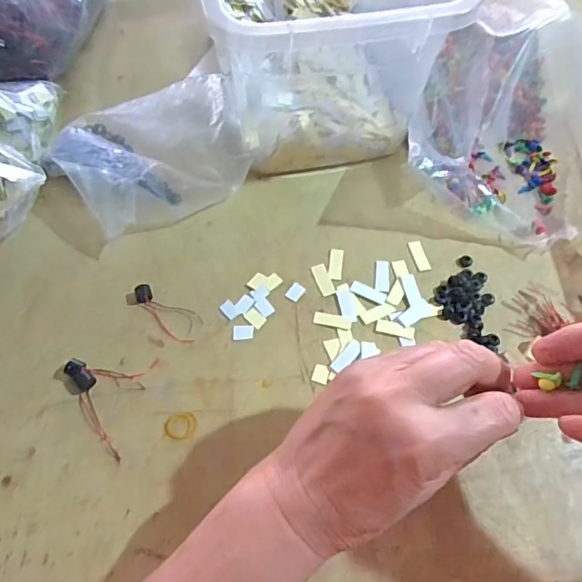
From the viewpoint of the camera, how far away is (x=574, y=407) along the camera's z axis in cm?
24.3

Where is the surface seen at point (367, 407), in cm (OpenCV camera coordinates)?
(3.4, 5.2, 21.5)

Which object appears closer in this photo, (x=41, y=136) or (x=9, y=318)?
(x=9, y=318)

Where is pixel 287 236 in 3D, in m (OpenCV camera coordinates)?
(-0.003, -0.045, 0.398)

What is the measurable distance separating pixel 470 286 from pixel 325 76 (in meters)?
0.250

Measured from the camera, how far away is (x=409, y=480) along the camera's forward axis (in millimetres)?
206

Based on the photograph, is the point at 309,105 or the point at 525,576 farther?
the point at 309,105

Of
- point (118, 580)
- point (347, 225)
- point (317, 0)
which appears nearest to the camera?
point (118, 580)

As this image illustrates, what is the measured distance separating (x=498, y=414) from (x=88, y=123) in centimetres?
38.5

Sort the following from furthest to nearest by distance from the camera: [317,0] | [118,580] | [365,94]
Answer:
1. [317,0]
2. [365,94]
3. [118,580]

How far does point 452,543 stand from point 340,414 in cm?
13.9

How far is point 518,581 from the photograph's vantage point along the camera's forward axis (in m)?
0.285

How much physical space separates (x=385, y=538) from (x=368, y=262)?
0.649ft

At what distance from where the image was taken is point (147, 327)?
353 millimetres

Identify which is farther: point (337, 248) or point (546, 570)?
point (337, 248)

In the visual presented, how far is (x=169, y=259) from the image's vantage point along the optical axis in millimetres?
381

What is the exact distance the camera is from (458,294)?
0.372 m

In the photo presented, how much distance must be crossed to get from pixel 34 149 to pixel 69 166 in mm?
61

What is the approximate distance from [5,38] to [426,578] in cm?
51.4

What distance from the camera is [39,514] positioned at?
292mm

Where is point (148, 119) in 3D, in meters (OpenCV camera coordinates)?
(-0.121, -0.146, 0.412)

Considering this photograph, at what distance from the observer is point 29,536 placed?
0.941 ft

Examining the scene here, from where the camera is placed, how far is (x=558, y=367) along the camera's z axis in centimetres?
25.0
